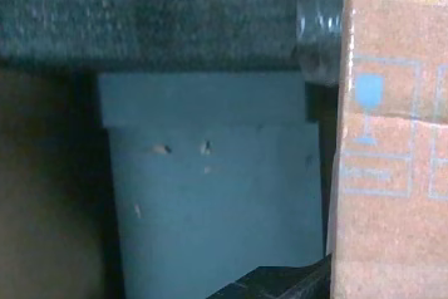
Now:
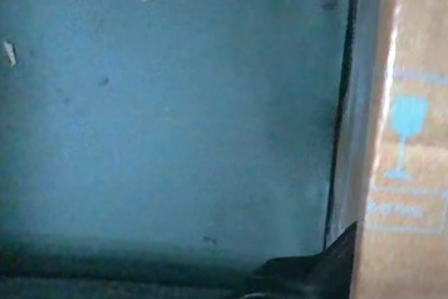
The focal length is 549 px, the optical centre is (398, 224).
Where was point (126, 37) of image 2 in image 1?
[197, 192]
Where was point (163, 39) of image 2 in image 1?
[217, 191]
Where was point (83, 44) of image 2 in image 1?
[174, 200]
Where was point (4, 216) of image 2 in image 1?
out of view
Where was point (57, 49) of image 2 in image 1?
[161, 205]
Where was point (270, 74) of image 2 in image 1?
[278, 201]
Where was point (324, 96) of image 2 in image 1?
[312, 209]
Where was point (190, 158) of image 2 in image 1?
[237, 256]
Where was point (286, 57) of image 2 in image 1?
[287, 190]
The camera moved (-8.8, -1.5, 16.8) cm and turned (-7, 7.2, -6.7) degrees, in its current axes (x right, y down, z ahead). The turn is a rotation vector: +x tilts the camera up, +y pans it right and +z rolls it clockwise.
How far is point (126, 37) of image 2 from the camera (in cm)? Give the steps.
Same point in image 1: (197, 192)
Lens distortion: small
Without the rotation = (197, 192) rotated by (7, -7.2, 6.7) degrees = (120, 91)
Parallax in y = 91 − 37 = 54 px
Pixels from centre = 91 − 224 = -133 px
Depth = (focal length × move down − pixels from centre × move ahead) ÷ parallax = (549 × (-1.5) − (-133) × 16.8) ÷ 54 = (-823.5 − (-2234.4)) ÷ 54 = 1410.9 ÷ 54 = 26.1 cm
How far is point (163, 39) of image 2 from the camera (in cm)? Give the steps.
Same point in image 1: (217, 191)
Lens distortion: small
Without the rotation = (217, 191) rotated by (7, -7.2, 6.7) degrees = (142, 93)
Parallax in y = 93 − 39 = 54 px
Pixels from centre = 93 − 224 = -131 px
Depth = (focal length × move down − pixels from centre × move ahead) ÷ parallax = (549 × (-1.5) − (-131) × 16.8) ÷ 54 = (-823.5 − (-2200.8)) ÷ 54 = 1377.3 ÷ 54 = 25.5 cm
